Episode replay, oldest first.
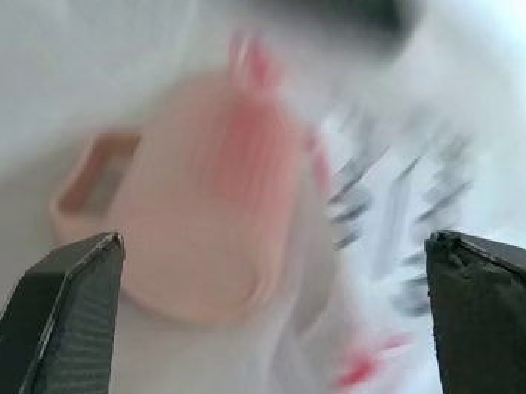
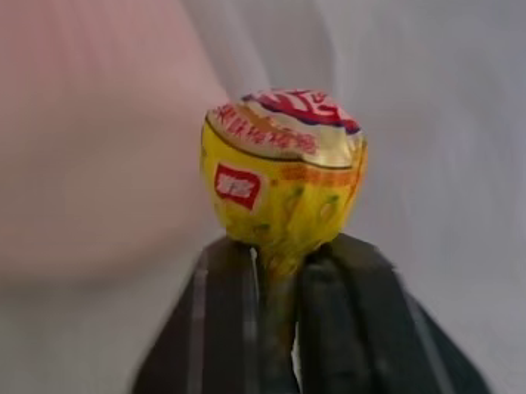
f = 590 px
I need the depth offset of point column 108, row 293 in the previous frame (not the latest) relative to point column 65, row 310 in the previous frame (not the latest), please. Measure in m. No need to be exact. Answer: 0.02
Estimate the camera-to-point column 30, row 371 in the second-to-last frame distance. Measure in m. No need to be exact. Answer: 0.06
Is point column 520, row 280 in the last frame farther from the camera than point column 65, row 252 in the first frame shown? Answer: yes
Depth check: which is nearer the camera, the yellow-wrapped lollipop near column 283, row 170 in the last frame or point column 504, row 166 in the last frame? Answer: yellow-wrapped lollipop near column 283, row 170 in the last frame
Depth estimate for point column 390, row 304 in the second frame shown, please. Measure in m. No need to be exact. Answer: 0.07
